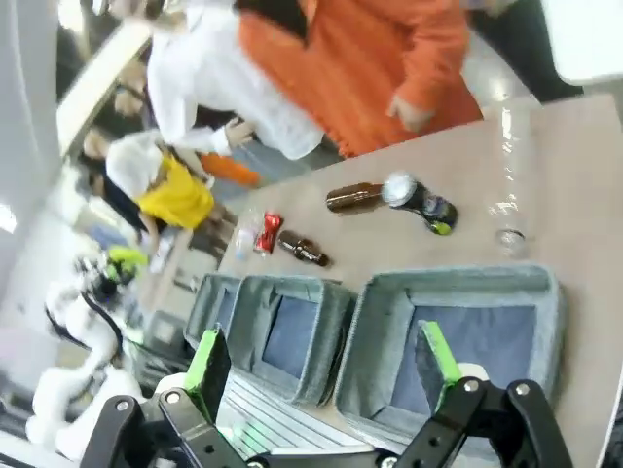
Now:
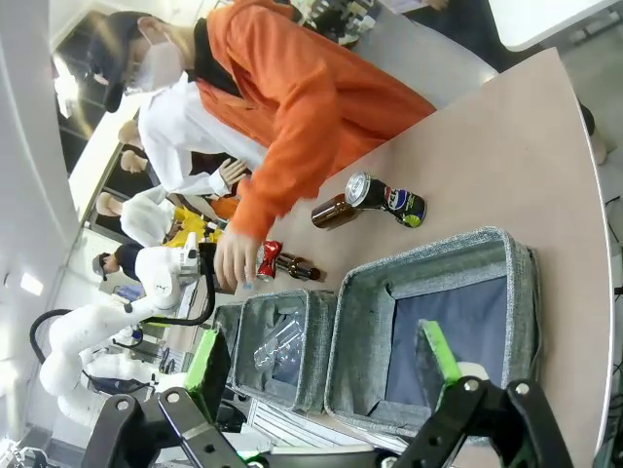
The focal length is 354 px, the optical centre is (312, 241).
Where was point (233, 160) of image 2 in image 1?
[240, 121]
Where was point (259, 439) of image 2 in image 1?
[233, 416]
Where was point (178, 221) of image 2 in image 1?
[164, 171]
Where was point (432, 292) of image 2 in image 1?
[457, 307]
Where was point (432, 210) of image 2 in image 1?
[466, 222]
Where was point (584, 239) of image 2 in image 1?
[614, 288]
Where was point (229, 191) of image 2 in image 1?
[231, 152]
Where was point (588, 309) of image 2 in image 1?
[607, 354]
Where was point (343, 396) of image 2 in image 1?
[351, 397]
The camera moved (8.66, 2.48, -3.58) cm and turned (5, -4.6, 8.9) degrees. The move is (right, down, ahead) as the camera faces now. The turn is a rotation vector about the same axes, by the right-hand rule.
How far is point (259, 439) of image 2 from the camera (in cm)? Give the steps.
In image 1: (233, 416)
Lens distortion: too large to triangulate
Depth by eye ≈ 99.8 cm
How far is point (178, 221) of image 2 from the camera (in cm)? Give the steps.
In image 1: (164, 171)
Lens distortion: too large to triangulate
Depth by eye ≈ 264.7 cm
